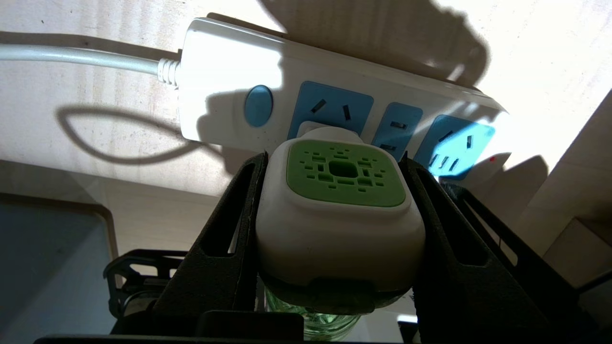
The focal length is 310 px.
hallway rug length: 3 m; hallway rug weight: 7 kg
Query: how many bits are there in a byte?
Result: eight bits
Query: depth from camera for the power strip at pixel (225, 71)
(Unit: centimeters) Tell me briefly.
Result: Roughly 13.3 centimetres.
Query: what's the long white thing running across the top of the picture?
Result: a power strip
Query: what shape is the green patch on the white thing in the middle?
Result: it's roughly a rectangle with rounded corners.
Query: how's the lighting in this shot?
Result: harsh and uneven, with strong shadows
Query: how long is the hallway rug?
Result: 3 m
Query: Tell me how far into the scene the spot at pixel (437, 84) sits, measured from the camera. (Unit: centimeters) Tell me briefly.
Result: Around 14.7 centimetres.
